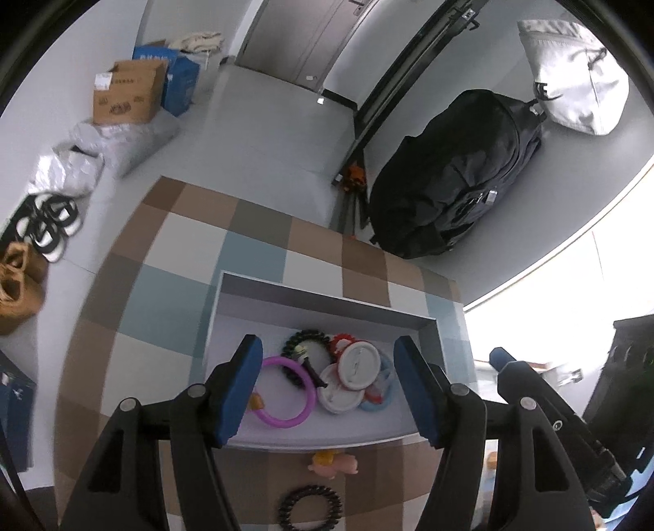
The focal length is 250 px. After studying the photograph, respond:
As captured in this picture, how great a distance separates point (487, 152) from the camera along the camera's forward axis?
1.069 feet

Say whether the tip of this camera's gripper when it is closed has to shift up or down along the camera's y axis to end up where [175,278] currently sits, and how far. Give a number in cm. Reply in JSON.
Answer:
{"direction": "up", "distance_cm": 3.5}

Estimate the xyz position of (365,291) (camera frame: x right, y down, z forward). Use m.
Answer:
(0.043, 0.014, 0.276)

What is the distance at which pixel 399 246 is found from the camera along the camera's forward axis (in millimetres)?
544

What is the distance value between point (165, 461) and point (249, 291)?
5.44 inches

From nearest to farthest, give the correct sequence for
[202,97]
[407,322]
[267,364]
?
1. [267,364]
2. [407,322]
3. [202,97]

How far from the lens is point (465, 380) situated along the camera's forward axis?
0.276m

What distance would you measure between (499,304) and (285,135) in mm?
1272

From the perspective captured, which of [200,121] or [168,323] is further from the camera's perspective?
[200,121]

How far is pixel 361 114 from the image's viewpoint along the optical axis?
5.823 feet

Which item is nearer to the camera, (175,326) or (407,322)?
(175,326)

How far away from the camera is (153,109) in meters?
0.623

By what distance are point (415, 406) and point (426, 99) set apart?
1.128m

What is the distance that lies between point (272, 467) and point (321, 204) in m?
0.978

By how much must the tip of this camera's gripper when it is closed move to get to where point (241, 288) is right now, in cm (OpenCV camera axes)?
(-5.4, -2.8, 2.5)

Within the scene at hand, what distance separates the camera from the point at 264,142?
107.9cm

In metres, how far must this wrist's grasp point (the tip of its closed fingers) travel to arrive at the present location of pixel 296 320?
0.068

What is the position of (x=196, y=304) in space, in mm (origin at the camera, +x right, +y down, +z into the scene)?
(-103, 21, 181)

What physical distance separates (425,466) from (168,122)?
1240 mm

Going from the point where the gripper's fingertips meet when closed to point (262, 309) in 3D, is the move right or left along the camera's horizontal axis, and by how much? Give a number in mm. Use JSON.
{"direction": "left", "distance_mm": 46}

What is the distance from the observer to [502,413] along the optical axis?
0.061 m

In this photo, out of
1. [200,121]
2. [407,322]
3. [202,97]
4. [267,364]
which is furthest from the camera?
[202,97]

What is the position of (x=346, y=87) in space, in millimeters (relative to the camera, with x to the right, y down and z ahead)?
(187, -1753, 1818)

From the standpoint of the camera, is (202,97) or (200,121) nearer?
(200,121)

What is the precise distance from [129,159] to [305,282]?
0.856 m

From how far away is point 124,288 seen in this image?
0.153 metres

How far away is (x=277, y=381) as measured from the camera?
0.591ft
